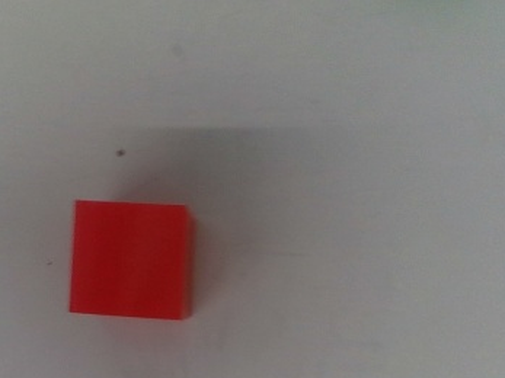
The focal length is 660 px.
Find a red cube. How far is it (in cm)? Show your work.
Position in the image: (130, 262)
Edge pixels: (73, 256), (190, 263)
Size in pixels = √((190 - 73)² + (263 - 256)²) = 117 px
True size ≈ 5.1 cm
Distance from the camera = focal length · true size / size in pixels = 660 · 5.1 / 117 = 28.8 cm
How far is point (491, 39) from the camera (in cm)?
31.2
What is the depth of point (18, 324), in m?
0.336
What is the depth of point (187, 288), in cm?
32.2
